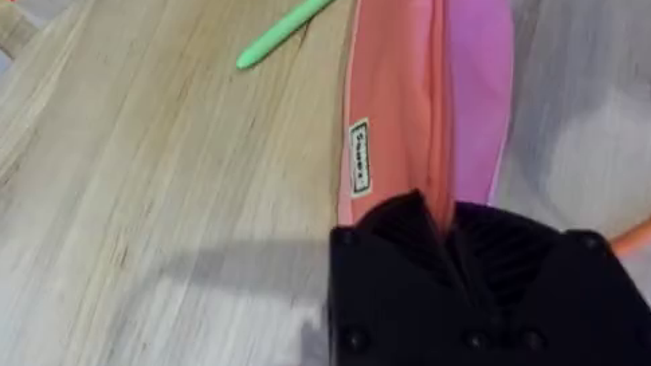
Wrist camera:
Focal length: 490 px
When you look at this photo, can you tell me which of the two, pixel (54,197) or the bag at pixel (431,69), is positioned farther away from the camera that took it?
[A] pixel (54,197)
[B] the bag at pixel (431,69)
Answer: [A] pixel (54,197)
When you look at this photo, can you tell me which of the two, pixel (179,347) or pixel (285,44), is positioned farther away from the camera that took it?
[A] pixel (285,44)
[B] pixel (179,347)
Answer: [A] pixel (285,44)
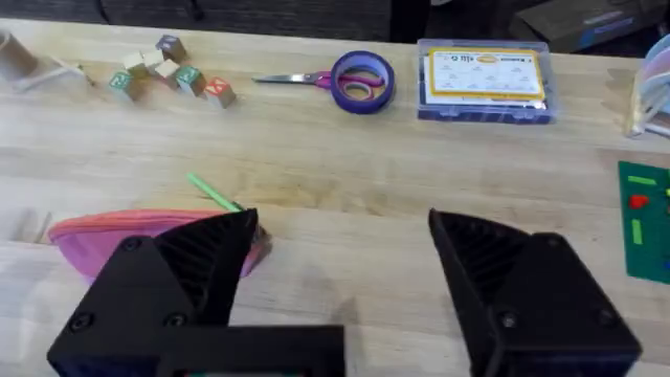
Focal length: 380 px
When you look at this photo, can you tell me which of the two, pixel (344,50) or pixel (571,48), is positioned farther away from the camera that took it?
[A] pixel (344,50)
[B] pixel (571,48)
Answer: [B] pixel (571,48)
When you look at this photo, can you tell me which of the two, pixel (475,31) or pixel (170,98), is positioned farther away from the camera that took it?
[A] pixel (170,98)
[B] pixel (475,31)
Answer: [B] pixel (475,31)
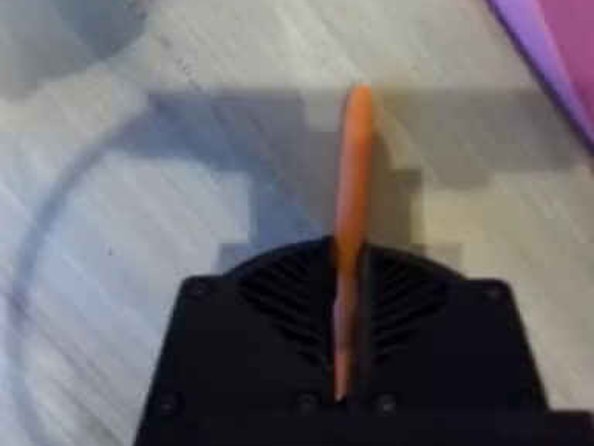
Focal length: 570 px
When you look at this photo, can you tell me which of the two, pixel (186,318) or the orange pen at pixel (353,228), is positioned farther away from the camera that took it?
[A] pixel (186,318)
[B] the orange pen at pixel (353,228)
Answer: [B] the orange pen at pixel (353,228)
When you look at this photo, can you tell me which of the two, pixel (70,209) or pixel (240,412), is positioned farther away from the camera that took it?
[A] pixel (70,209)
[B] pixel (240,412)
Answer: [A] pixel (70,209)
